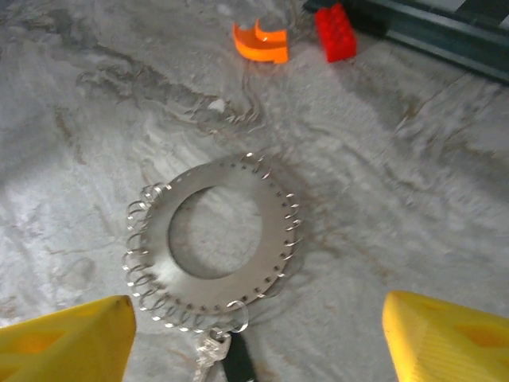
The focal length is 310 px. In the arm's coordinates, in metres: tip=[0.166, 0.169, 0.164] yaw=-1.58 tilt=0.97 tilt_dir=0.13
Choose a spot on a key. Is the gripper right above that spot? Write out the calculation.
Key: pixel (215, 342)
Where the gripper would land: (301, 341)
Gap right in the image: about -0.066 m
Gap up in the image: about 0.000 m
Image right, in the arm's axes = (cos(yaw), sin(yaw)) = (cos(-1.58), sin(-1.58)) = (-0.009, -1.000)
Image up, in the arm's axes = (-sin(yaw), cos(yaw)) = (1.000, -0.009)
Move = gap right * image right + gap up * image up = -0.066 * (-0.009, -1.000) + 0.000 * (1.000, -0.009) = (0.001, 0.066) m
Goal = tip + move = (0.166, 0.169) + (0.001, 0.066) = (0.167, 0.235) m
Distance to move = sqrt(0.001^2 + 0.066^2) = 0.066 m
Lined up (within 0.02 m)? 0.066 >= 0.02, so no
